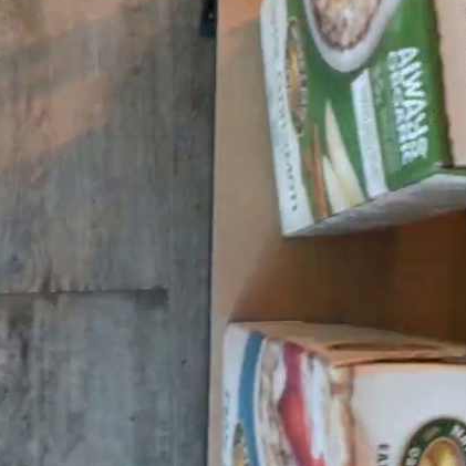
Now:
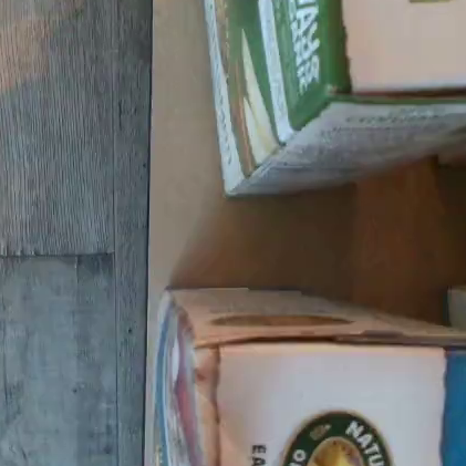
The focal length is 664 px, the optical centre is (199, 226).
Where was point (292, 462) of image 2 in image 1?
[408, 457]
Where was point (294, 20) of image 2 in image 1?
[400, 107]
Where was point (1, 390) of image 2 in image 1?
[64, 417]
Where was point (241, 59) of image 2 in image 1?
[323, 124]
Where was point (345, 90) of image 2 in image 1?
[449, 165]
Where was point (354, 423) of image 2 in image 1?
[457, 426]
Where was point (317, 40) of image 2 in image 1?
[425, 126]
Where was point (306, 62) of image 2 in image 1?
[411, 141]
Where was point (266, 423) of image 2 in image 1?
[389, 426]
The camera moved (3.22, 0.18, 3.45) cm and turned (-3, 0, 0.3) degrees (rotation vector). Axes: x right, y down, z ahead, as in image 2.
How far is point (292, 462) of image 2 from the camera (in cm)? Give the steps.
Same point in image 1: (408, 457)
Lens distortion: small
Corrected for the turn = (408, 457) rotated by (3, 0, -0.3) degrees = (406, 418)
Parallax in x = 406 − 292 = 114 px
Pixels from centre = 406 − 199 = 207 px
Depth = (focal length × move right − pixels from centre × move ahead) ÷ parallax = (664 × 3.22 − 207 × 3.45) ÷ 114 = (2138.08 − 714.15) ÷ 114 = 1423.93 ÷ 114 = 12.5 cm
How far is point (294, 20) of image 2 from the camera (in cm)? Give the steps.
Same point in image 1: (400, 107)
Lens distortion: small
Corrected for the turn = (400, 107) rotated by (3, 0, -0.3) degrees = (401, 70)
Parallax in x = 401 − 294 = 107 px
Pixels from centre = 401 − 199 = 202 px
Depth = (focal length × move right − pixels from centre × move ahead) ÷ parallax = (664 × 3.22 − 202 × 3.45) ÷ 107 = (2138.08 − 696.9) ÷ 107 = 1441.18 ÷ 107 = 13.5 cm
